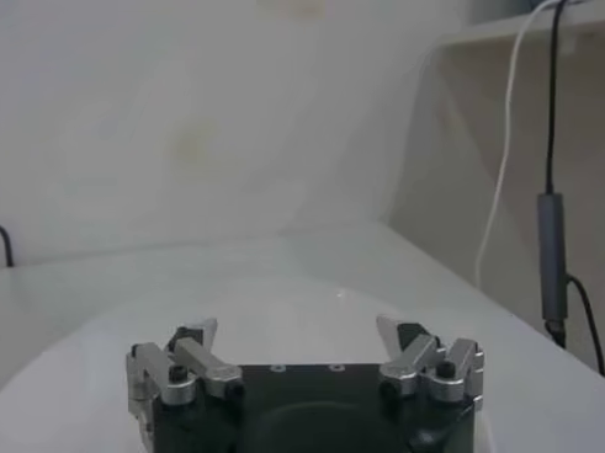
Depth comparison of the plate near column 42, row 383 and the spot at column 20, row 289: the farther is the spot at column 20, row 289.
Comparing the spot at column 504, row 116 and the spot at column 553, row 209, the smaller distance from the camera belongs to the spot at column 553, row 209.
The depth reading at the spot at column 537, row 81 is 63.2 centimeters.
